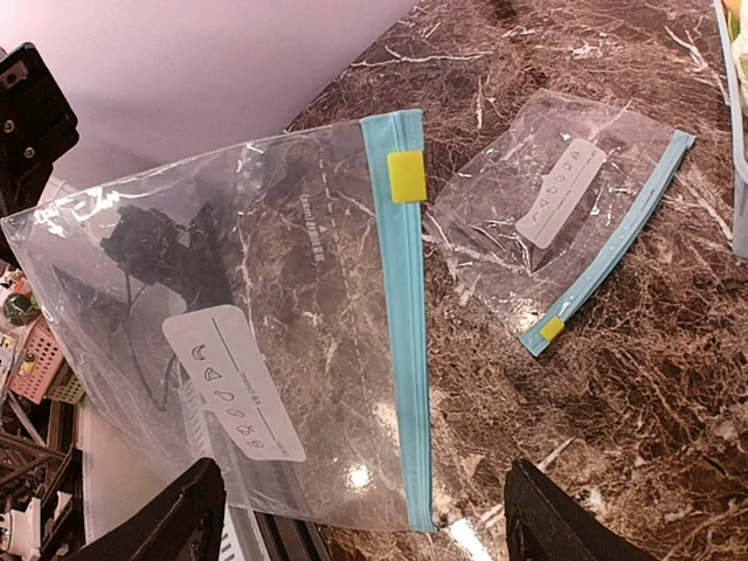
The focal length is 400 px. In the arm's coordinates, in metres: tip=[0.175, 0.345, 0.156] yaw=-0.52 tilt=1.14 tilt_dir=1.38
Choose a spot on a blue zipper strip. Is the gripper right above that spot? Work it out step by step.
Blue zipper strip: at (580, 291)
Where the gripper would land: (516, 493)
Error right in the picture ~ 0.061 m
Error up in the picture ~ 0.106 m
Picture right, in the arm's axes = (cos(yaw), sin(yaw)) = (cos(-0.52), sin(-0.52)) = (0.868, -0.497)
Picture up, in the arm's axes = (-sin(yaw), cos(yaw)) = (0.497, 0.868)
Move = error right * picture right + error up * picture up = 0.061 * (0.868, -0.497) + 0.106 * (0.497, 0.868) = (0.106, 0.062) m
Target = tip + move = (0.175, 0.345) + (0.106, 0.062) = (0.281, 0.407) m
Distance to move = sqrt(0.106**2 + 0.062**2) = 0.123 m
Lined up (within 0.02 m)? 0.123 >= 0.02, so no
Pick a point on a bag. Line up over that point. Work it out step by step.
Bag: at (546, 209)
Where the gripper would land: (516, 493)
Error right in the picture ~ 0.058 m
Error up in the picture ~ 0.168 m
Picture right, in the arm's axes = (cos(yaw), sin(yaw)) = (cos(-0.52), sin(-0.52)) = (0.868, -0.497)
Picture up, in the arm's axes = (-sin(yaw), cos(yaw)) = (0.497, 0.868)
Move = error right * picture right + error up * picture up = 0.058 * (0.868, -0.497) + 0.168 * (0.497, 0.868) = (0.134, 0.117) m
Target = tip + move = (0.175, 0.345) + (0.134, 0.117) = (0.309, 0.462) m
Distance to move = sqrt(0.134**2 + 0.117**2) = 0.178 m
Lined up already (within 0.02 m)? 0.178 >= 0.02, so no
